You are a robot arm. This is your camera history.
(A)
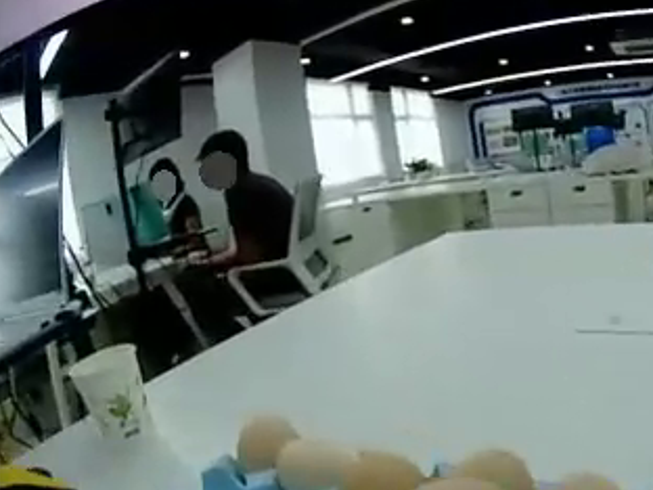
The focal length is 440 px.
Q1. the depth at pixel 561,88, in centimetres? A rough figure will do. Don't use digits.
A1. Five hundred forty-three centimetres

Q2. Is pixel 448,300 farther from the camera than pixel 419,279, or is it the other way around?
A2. Pixel 419,279

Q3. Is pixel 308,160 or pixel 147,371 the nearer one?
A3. Pixel 147,371

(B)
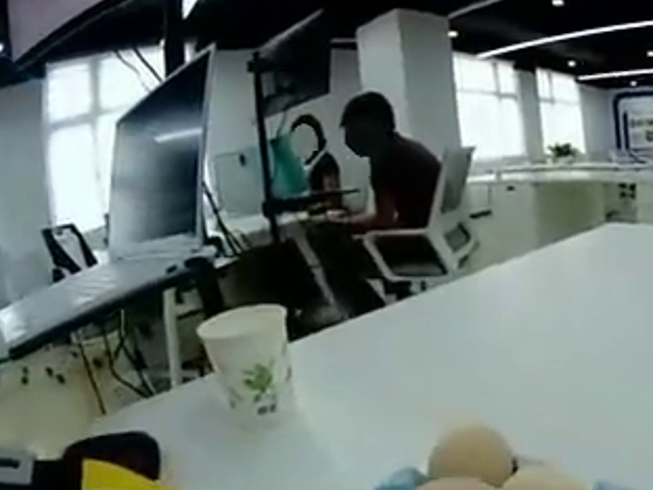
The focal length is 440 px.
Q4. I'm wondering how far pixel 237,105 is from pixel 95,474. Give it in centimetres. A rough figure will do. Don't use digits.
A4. Four hundred ninety-two centimetres

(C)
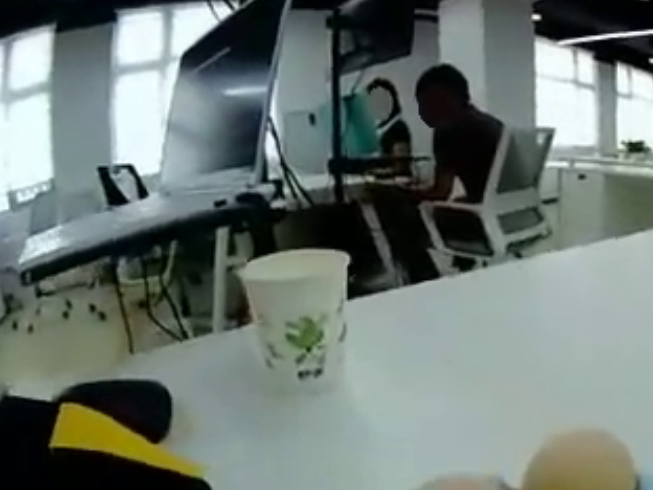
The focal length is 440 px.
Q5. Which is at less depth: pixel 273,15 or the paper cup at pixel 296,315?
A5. The paper cup at pixel 296,315

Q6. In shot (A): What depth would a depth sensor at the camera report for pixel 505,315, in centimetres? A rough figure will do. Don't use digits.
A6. Forty-seven centimetres

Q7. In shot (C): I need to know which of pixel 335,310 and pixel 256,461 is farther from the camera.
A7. Pixel 335,310

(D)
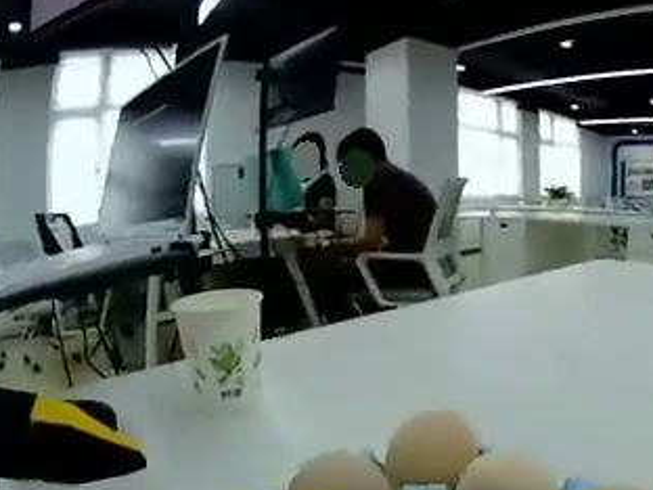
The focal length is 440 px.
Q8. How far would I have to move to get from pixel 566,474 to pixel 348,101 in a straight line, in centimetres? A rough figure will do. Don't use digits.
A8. Five hundred forty-nine centimetres

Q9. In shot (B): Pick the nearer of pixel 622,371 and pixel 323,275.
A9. Pixel 622,371

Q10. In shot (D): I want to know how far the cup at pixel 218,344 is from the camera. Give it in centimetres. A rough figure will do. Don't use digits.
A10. Thirty-one centimetres

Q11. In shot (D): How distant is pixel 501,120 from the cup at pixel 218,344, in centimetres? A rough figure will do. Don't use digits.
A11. Six hundred twenty-three centimetres

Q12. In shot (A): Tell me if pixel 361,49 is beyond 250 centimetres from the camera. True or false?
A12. True

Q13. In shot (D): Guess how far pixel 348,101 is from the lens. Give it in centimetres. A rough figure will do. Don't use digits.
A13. Five hundred thirty-four centimetres

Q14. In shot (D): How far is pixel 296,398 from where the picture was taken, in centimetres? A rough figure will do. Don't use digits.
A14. Thirty-four centimetres

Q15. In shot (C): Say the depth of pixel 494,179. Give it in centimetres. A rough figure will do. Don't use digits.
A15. One hundred sixty-six centimetres

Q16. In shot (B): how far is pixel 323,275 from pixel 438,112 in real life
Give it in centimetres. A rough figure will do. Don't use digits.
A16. Two hundred eighty-nine centimetres

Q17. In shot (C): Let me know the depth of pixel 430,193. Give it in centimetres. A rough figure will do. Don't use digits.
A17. One hundred ninety-one centimetres

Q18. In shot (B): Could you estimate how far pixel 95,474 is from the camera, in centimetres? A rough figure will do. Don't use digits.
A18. Fifteen centimetres

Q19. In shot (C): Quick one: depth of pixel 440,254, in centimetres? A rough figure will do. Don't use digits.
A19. One hundred ninety-two centimetres

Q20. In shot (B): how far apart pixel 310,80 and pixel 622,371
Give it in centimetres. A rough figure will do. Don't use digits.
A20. One hundred fifty-three centimetres

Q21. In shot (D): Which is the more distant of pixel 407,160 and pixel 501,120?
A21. Pixel 501,120

